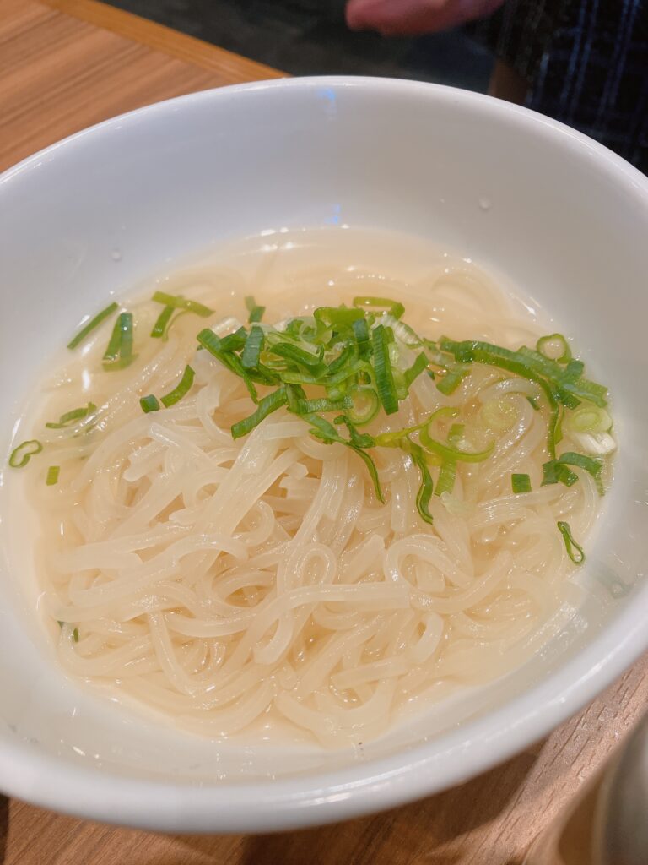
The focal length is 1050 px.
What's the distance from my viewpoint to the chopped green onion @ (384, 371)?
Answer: approx. 22.4 cm
